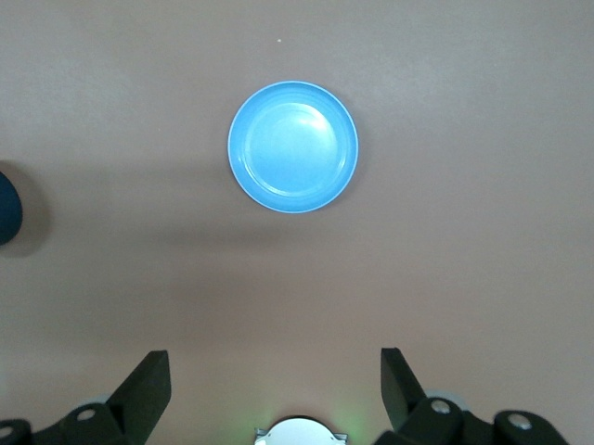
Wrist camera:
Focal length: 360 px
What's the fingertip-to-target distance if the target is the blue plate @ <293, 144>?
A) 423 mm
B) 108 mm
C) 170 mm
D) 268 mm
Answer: A
